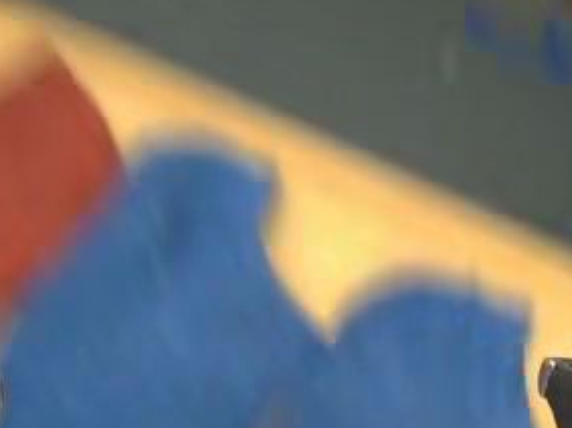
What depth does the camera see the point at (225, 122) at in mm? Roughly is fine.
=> Measured from the camera, the point at (225, 122) is 266 mm away.
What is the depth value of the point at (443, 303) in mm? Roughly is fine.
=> The point at (443, 303) appears at a camera distance of 250 mm.
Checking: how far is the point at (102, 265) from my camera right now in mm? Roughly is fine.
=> In camera coordinates, the point at (102, 265) has a depth of 235 mm.
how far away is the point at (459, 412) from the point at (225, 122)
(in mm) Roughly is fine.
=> Measured point to point, the point at (225, 122) and the point at (459, 412) are 119 mm apart.
